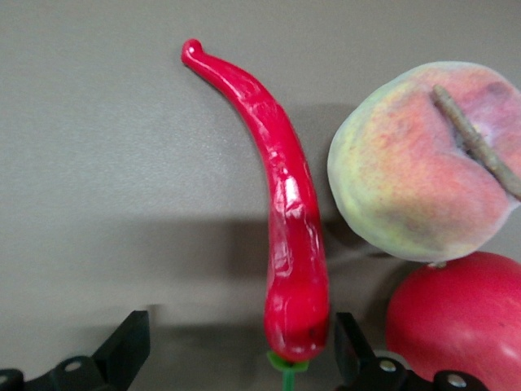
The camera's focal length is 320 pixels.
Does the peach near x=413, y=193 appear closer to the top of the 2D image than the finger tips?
Yes.
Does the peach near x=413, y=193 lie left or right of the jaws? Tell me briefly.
right
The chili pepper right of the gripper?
yes
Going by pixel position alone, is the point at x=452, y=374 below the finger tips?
Yes.
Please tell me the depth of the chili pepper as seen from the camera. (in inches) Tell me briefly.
Roughly 5.3 inches.
